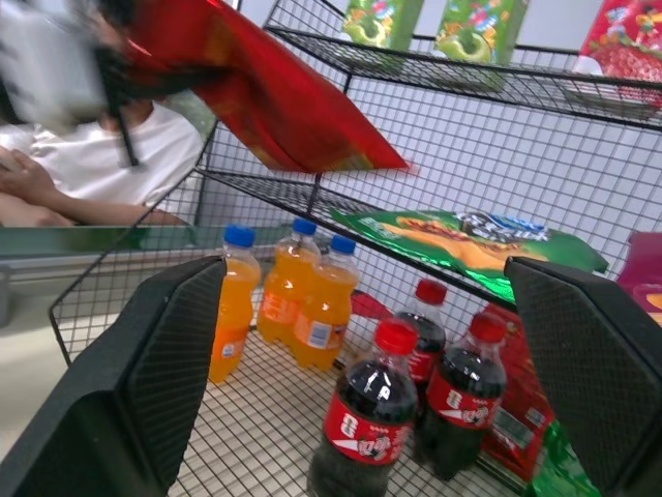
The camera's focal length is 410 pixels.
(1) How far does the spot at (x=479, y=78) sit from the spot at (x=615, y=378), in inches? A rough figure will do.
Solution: The distance is about 14 inches.
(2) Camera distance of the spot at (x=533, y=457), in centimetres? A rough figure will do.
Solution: I'd estimate 41 centimetres.
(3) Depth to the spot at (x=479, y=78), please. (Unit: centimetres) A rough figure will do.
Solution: It's roughly 36 centimetres from the lens.
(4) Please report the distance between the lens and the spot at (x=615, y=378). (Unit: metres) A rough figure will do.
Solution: 0.06 metres.
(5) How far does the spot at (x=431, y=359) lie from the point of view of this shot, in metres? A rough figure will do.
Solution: About 0.39 metres from the camera.
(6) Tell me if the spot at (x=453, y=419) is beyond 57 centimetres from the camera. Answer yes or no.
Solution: No.
